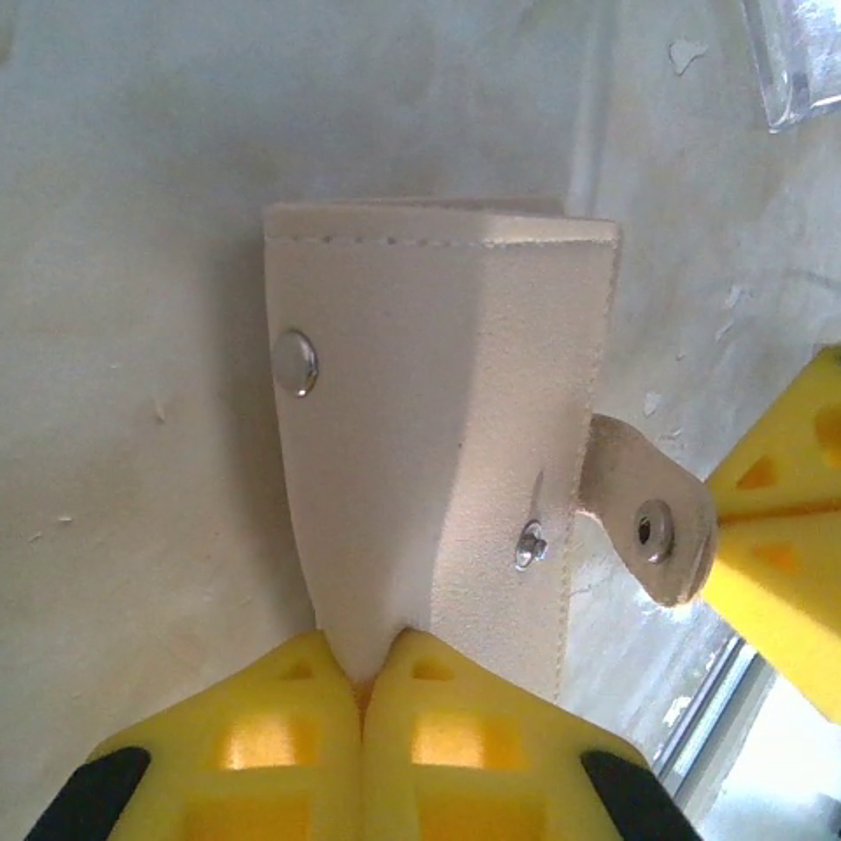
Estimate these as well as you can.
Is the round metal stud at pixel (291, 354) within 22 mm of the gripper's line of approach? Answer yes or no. No.
